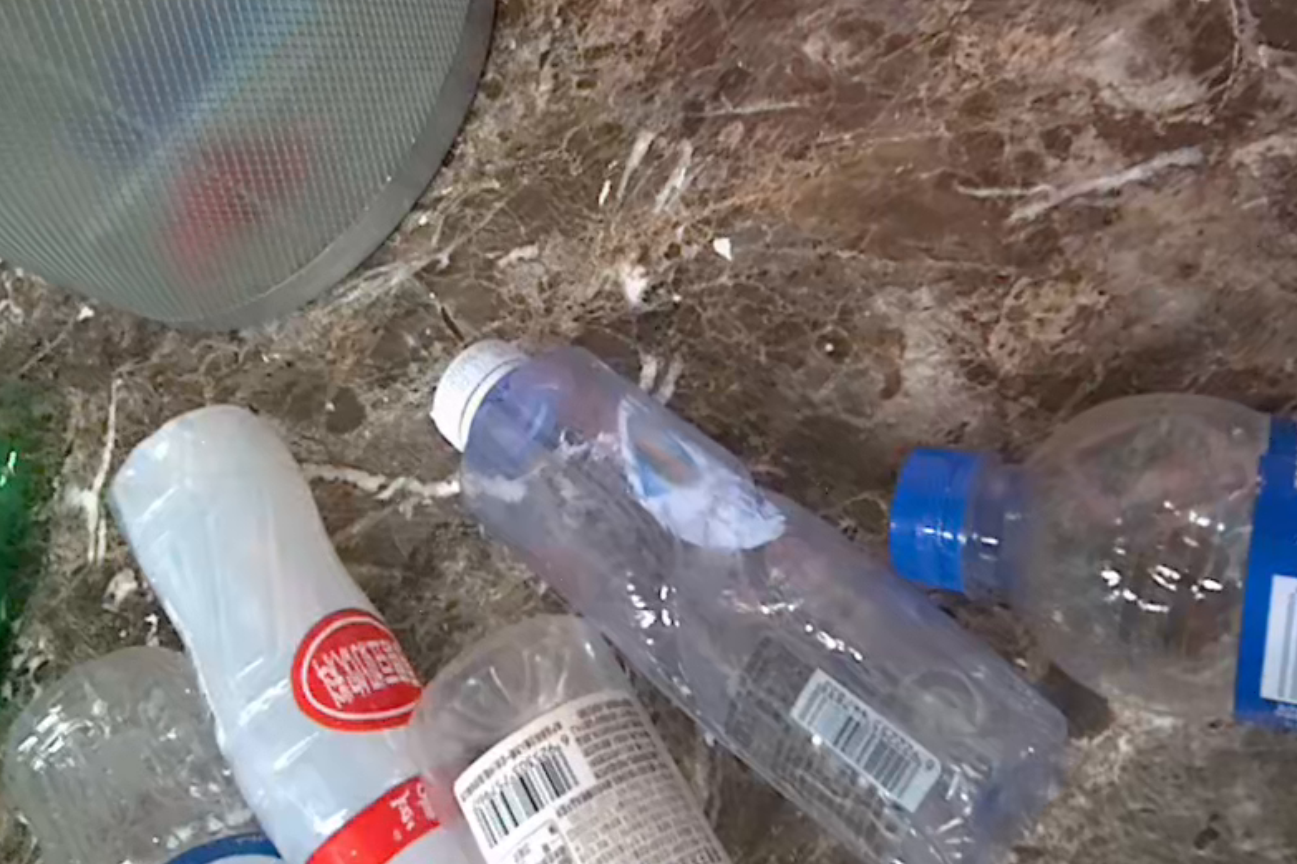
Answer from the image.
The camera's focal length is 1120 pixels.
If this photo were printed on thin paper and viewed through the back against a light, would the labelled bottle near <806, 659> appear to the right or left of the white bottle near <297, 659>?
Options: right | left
left
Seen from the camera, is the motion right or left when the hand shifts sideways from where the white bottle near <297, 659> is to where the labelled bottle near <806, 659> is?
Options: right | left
right
